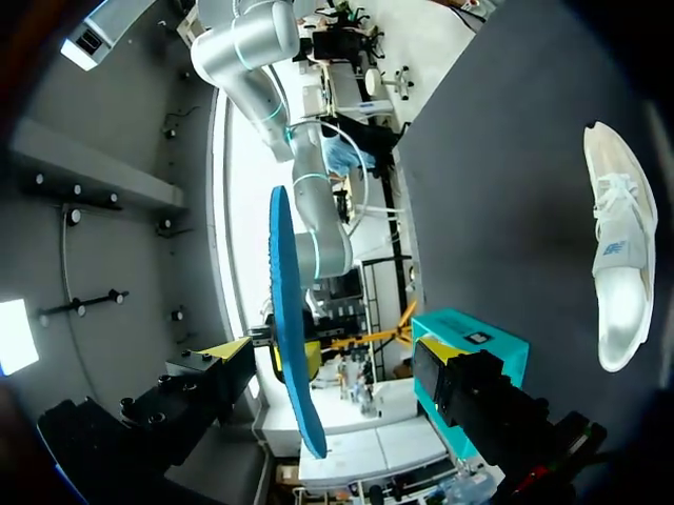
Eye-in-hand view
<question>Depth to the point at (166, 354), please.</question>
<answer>approx. 2.06 metres</answer>
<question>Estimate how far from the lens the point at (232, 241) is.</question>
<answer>approx. 3.10 metres</answer>
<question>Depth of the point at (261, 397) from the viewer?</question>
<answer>approx. 3.17 metres</answer>
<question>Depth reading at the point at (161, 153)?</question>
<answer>approx. 2.27 metres</answer>
